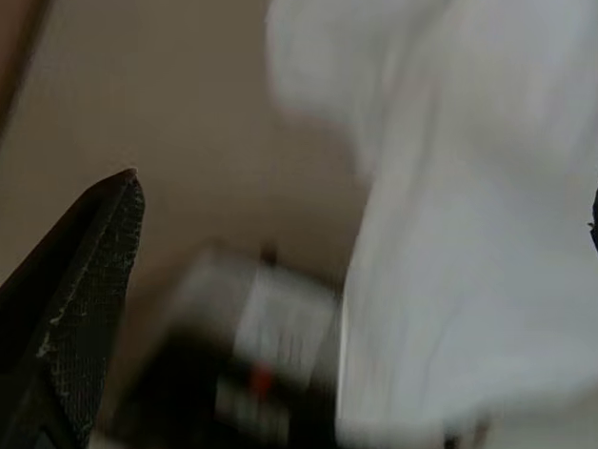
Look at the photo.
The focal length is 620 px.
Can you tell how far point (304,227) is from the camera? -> ~992 mm.
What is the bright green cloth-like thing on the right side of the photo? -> It's white, not green.
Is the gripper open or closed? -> Open.
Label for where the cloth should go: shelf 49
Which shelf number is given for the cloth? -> The cloth should go on shelf 49.
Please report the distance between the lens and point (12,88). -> ~1152 mm.
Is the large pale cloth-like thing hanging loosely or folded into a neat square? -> Hanging loosely.
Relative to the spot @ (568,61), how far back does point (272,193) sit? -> ~727 mm.
